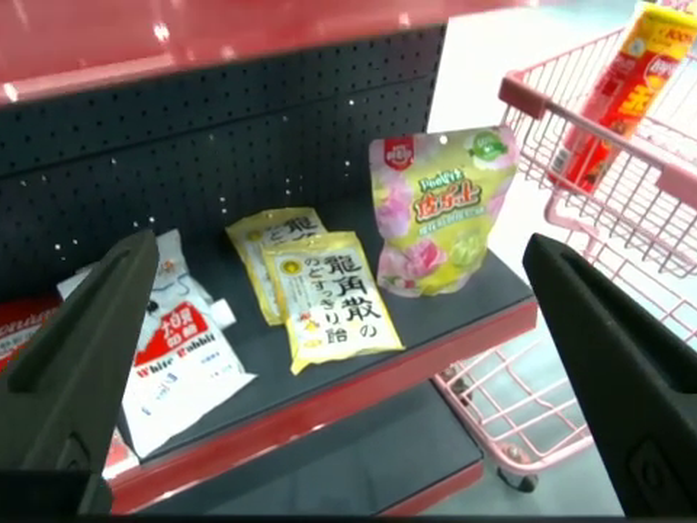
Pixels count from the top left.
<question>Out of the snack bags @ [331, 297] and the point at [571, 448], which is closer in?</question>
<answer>snack bags @ [331, 297]</answer>
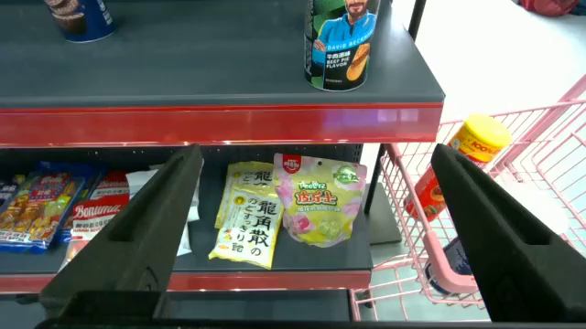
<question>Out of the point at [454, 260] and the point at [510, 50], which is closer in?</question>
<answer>point at [454, 260]</answer>
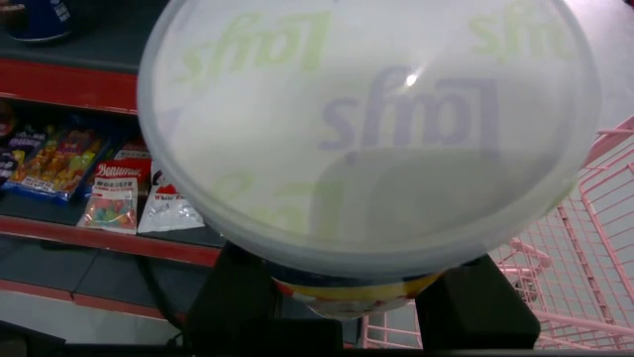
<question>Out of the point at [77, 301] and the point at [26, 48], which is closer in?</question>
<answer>point at [26, 48]</answer>
